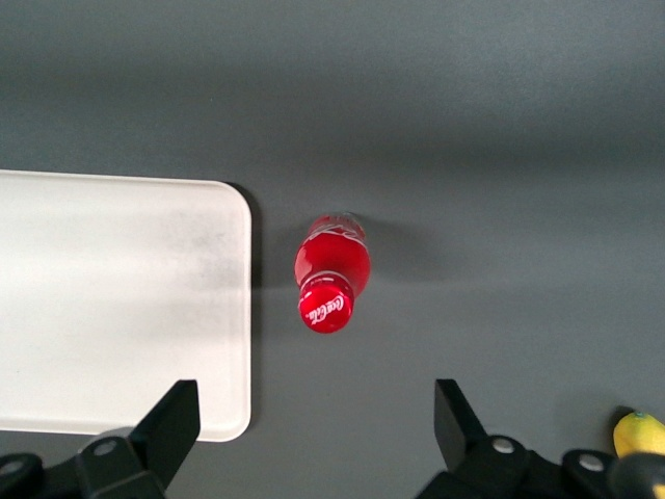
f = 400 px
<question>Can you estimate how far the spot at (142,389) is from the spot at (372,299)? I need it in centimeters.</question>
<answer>Approximately 24.8 cm.</answer>
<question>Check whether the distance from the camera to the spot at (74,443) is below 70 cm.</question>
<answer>Yes.</answer>
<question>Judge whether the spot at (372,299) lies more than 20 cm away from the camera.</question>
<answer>Yes.</answer>
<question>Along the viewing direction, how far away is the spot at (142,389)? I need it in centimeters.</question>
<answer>Approximately 40.0 cm.</answer>
